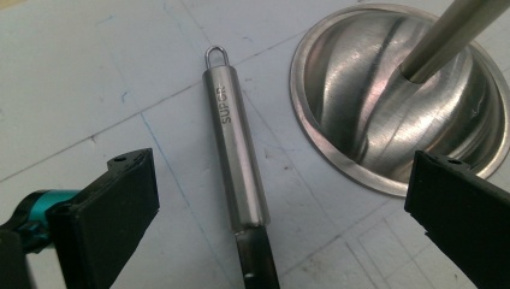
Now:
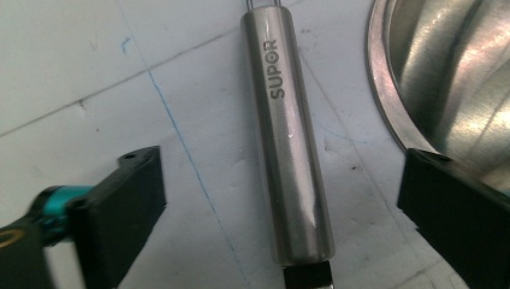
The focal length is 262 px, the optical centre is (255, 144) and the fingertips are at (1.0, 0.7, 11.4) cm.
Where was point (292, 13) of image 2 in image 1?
[237, 69]
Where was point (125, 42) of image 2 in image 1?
[124, 95]
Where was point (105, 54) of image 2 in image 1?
[109, 104]
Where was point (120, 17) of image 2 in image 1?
[120, 78]
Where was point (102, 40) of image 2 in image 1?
[108, 95]
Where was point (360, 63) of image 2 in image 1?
[286, 97]
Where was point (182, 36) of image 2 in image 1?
[163, 88]
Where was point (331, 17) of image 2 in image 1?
[265, 69]
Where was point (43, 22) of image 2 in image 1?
[66, 85]
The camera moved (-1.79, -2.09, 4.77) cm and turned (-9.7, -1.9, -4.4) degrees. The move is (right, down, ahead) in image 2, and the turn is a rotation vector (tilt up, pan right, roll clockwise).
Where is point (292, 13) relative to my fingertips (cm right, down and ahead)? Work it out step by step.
Match in image 1: (237, 69)
Lens distortion: small
With the camera's turn undone = (237, 69) rotated by (9.7, 1.9, 4.4) degrees = (253, 17)
Disparity in x = 253 - 292 = -39 px
Pixels from centre = 253 - 255 = -2 px
Depth = (focal length · move right - pixels from centre · move ahead) / disparity = (262 · (-1.79) - (-2) · 4.77) / (-39) = (-468.98 - (-9.54)) / (-39) = -459.44 / (-39) = 11.8 cm
Right of the camera = (x - centre x) · depth / focal length = (292 - 255) · 11.8 / 262 = 1.7 cm
Down from the camera = (y - centre y) · depth / focal length = (13 - 144) · 11.8 / 262 = -5.9 cm
Offset = (right, down, depth) - fingertips = (1.7, -5.9, 11.8) - (1.0, 0.7, 11.4) = (0.7, -6.6, 0.4) cm
Is that point where the fingertips would close? no
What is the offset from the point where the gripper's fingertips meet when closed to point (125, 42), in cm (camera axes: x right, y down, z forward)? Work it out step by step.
Match in image 1: (124, 95)
Lens distortion: small
With the camera's turn undone = (124, 95) rotated by (9.7, 1.9, 4.4) degrees = (134, 38)
Disparity in x = 134 - 125 = 9 px, too small to triangulate
Depth by eye ≈ 12.0 cm
Right of the camera = (x - centre x) · depth / focal length = (125 - 255) · 12.0 / 262 = -6.0 cm
Down from the camera = (y - centre y) · depth / focal length = (42 - 144) · 12.0 / 262 = -4.7 cm
Offset = (right, down, depth) - fingertips = (-6.0, -4.7, 12.0) - (1.0, 0.7, 11.4) = (-7.0, -5.4, 0.6) cm
Is that point where the fingertips would close? no
